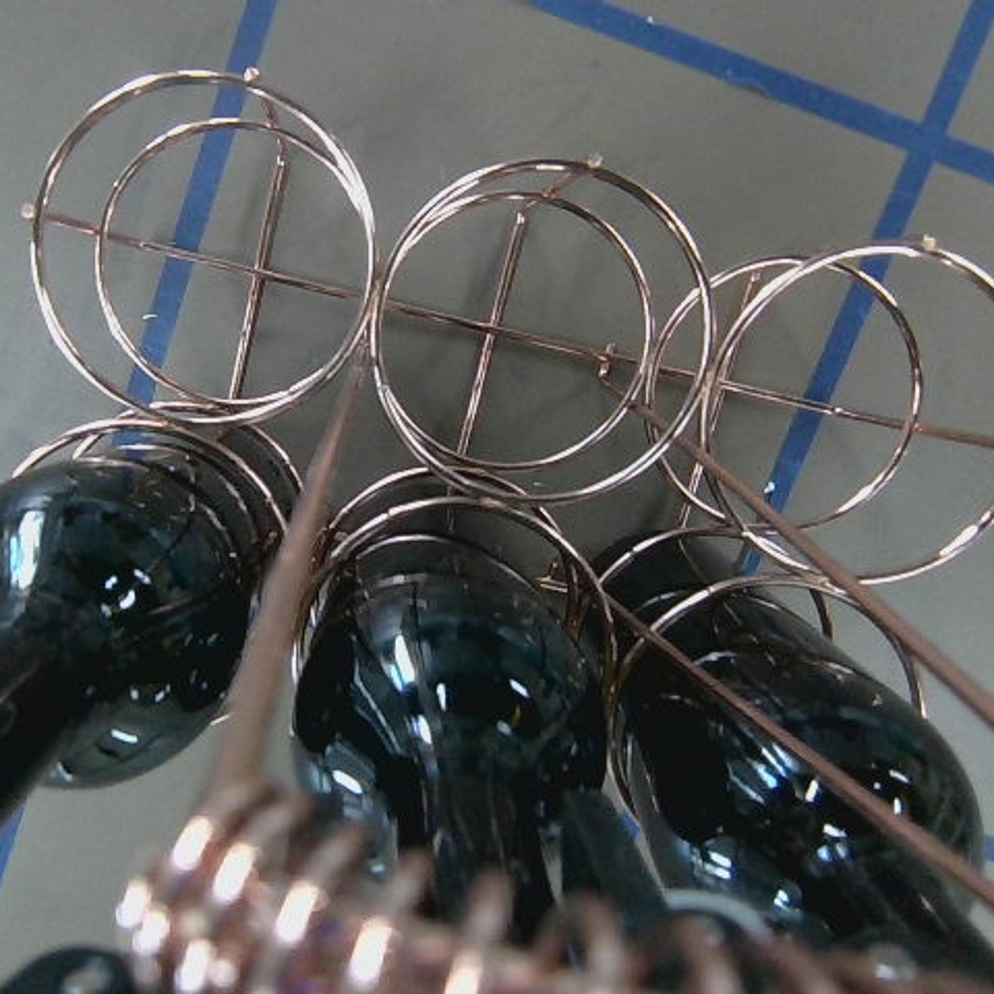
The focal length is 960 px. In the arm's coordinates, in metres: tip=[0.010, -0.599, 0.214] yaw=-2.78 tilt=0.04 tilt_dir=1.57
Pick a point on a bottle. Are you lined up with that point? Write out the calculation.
Bottle: pixel (81, 601)
Going straight down, the gripper lands at: (420, 579)
Gap right in the picture ≈ -0.066 m
Gap up in the picture ≈ 0.039 m, ignoring height (the point only appears below the landing spot because of the viewpoint)
Picture right, in the arm's axes = (cos(yaw), sin(yaw)) = (cos(-2.78), sin(-2.78)) = (-0.935, -0.354)
Picture up, in the arm's axes = (-sin(yaw), cos(yaw)) = (0.354, -0.935)
Move = gap right * picture right + gap up * picture up = -0.066 * (-0.935, -0.354) + 0.039 * (0.354, -0.935) = (0.076, -0.013) m
Goal = tip + move = (0.010, -0.599) + (0.076, -0.013) = (0.086, -0.612) m
Distance to move = sqrt(0.076^2 + (-0.013)^2) = 0.077 m
Lined up (within 0.02 m)? 0.077 >= 0.02, so no
